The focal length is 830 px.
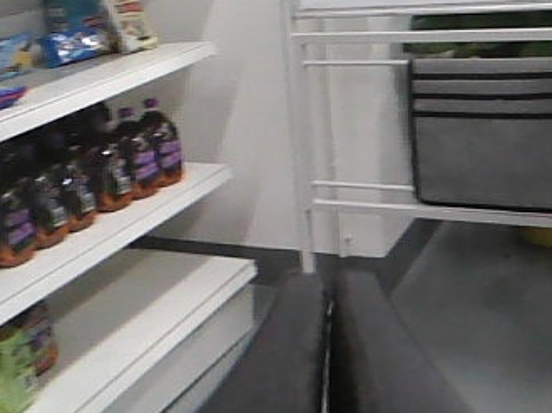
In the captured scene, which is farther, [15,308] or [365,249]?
[365,249]

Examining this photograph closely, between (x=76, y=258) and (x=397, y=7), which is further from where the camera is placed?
(x=76, y=258)

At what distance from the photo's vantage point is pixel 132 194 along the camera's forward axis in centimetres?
183.8

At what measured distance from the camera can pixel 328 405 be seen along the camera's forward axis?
0.106 metres

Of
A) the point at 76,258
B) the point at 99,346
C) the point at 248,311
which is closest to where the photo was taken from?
the point at 76,258

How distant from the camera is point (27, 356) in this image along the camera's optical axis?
5.332ft

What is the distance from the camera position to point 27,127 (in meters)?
1.432

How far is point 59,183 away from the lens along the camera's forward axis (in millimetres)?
1658

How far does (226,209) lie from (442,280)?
0.624 m

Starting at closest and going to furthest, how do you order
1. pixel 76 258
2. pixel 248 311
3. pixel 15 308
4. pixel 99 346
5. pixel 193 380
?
1. pixel 15 308
2. pixel 76 258
3. pixel 99 346
4. pixel 193 380
5. pixel 248 311

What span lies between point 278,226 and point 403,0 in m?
0.916

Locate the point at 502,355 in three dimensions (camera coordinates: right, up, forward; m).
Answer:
(0.513, -0.338, 1.897)

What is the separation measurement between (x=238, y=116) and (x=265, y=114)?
3.12 inches

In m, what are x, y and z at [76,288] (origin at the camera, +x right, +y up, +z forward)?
(-0.482, -0.195, 2.072)

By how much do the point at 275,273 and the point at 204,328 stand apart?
0.425 m

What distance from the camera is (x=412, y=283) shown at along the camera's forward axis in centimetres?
226.4

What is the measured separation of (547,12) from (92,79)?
2.890 feet

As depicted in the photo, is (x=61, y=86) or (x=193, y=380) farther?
(x=193, y=380)

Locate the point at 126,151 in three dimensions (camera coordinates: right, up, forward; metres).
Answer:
(-0.321, 0.119, 1.795)

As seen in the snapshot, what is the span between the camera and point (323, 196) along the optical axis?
2120mm

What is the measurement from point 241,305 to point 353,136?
1.652 ft

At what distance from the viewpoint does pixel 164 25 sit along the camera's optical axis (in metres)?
2.160

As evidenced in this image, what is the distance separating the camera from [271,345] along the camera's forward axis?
0.315ft
